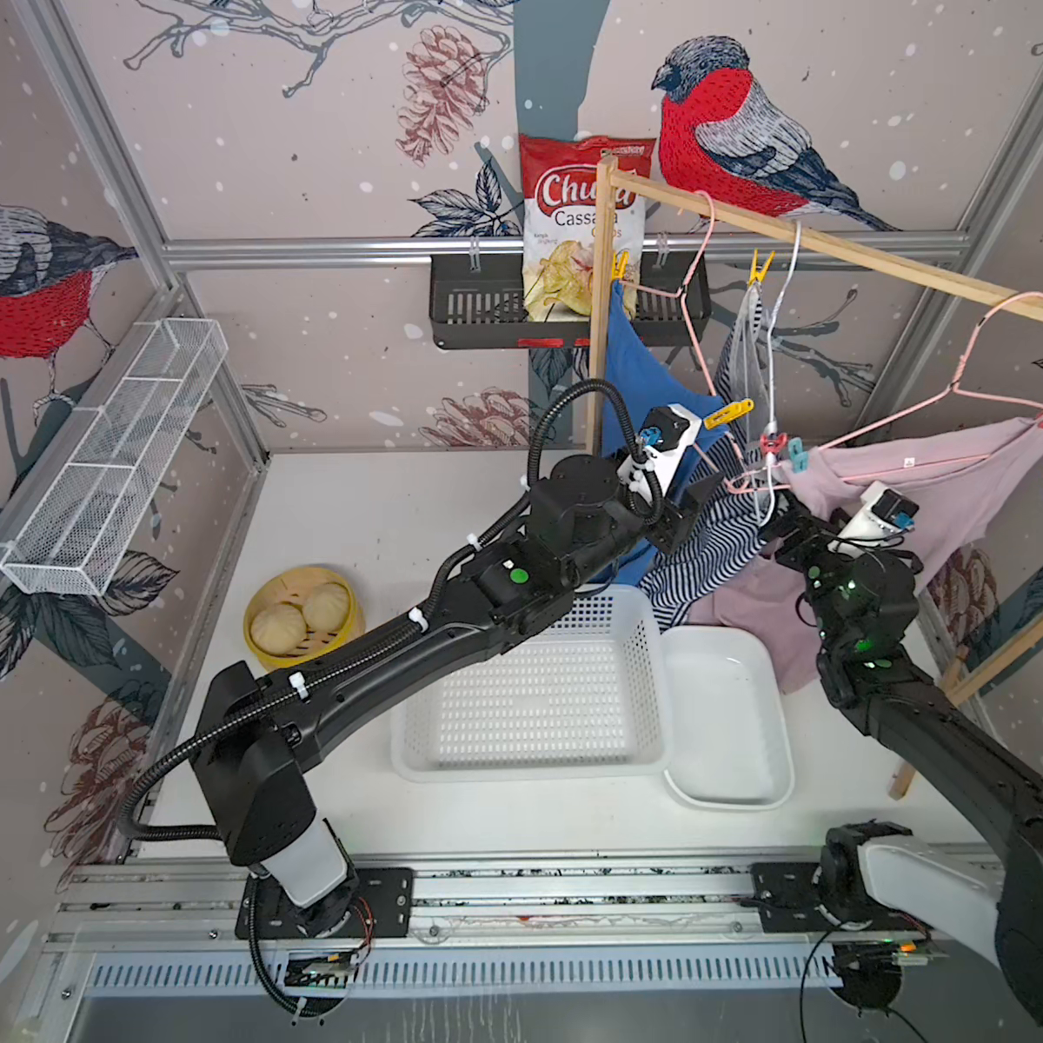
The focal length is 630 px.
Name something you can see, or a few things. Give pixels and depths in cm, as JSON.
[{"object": "white wire mesh shelf", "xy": [69, 542], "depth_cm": 70.8}, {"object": "white plastic tray", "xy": [721, 736], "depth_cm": 87.9}]
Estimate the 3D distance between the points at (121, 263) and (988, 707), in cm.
141.7
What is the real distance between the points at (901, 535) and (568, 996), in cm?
62.1
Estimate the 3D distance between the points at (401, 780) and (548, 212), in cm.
75.4
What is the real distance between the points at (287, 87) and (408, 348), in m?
0.416
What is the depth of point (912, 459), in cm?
70.1
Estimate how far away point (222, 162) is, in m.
0.862
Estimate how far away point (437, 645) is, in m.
0.486
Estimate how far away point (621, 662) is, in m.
0.947
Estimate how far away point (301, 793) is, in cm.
43.8
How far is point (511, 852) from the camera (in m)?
0.799
